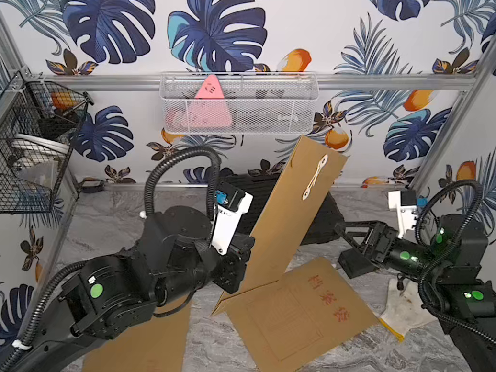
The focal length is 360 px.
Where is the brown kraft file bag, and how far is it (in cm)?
(148, 364), 86.1 cm
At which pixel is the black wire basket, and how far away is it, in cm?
(43, 121), 99.2 cm
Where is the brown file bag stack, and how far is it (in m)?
(284, 323), 0.936 m
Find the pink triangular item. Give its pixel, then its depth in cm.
(210, 98), 91.5 cm
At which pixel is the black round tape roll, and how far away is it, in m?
(88, 185), 1.220 m
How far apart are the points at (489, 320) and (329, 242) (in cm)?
59.2
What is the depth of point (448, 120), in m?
1.05
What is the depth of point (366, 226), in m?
0.61
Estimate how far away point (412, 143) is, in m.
1.15
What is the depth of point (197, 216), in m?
0.41
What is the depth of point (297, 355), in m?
0.88
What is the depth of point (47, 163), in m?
0.83
